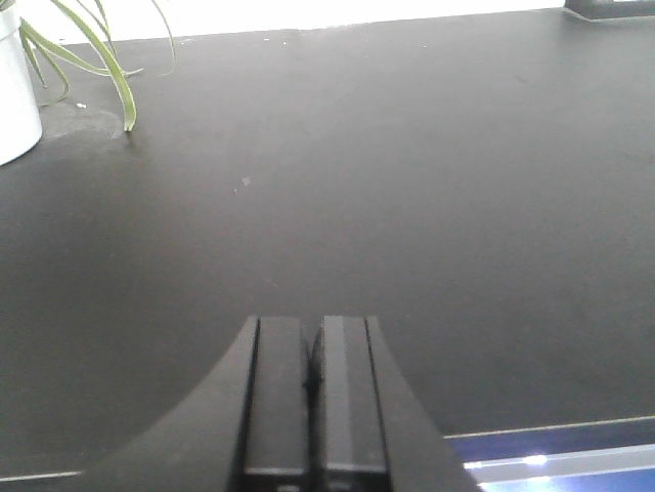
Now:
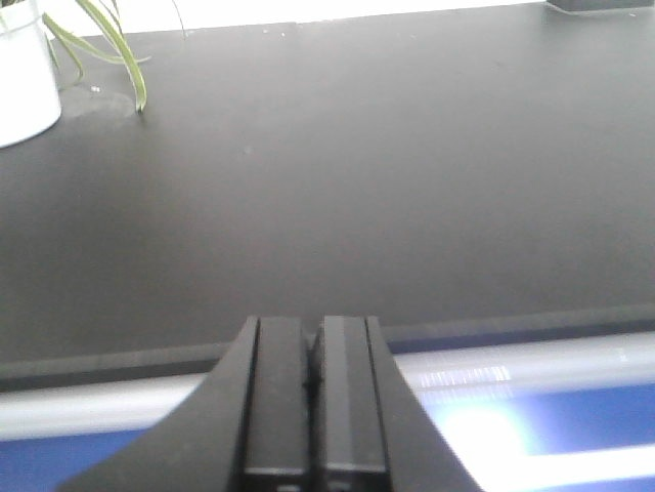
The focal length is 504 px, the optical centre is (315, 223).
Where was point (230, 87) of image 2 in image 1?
[228, 104]
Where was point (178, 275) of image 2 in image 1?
[166, 343]
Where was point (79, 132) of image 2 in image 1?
[60, 157]
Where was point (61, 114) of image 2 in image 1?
[42, 135]
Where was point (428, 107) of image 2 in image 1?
[447, 128]
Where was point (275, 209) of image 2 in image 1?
[280, 255]
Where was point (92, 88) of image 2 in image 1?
[78, 104]
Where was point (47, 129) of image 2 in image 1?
[26, 152]
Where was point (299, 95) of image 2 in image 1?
[303, 114]
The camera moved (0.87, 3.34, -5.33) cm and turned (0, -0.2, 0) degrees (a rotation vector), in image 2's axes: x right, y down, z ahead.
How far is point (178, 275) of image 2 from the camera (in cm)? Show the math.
Same point in image 1: (166, 343)
Lens distortion: small
Corrected for the turn = (166, 343) rotated by (0, 0.2, 0) degrees = (168, 343)
Disparity in y = 343 - 275 = 68 px
Pixels from centre = 343 - 223 = 120 px
Depth = (focal length · move down - pixels from centre · move ahead) / disparity = (504 · 3.34 - 120 · (-5.33)) / 68 = (1683.36 - (-639.6)) / 68 = 2322.96 / 68 = 34.2 cm
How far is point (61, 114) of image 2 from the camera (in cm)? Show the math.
Same point in image 1: (42, 135)
Lens distortion: small
Corrected for the turn = (42, 135) rotated by (0, 0.2, 0) degrees = (44, 135)
Disparity in y = 135 - 114 = 21 px
Pixels from centre = 135 - 223 = -88 px
Depth = (focal length · move down - pixels from centre · move ahead) / disparity = (504 · 3.34 - (-88) · (-5.33)) / 21 = (1683.36 - 469.04) / 21 = 1214.32 / 21 = 57.8 cm
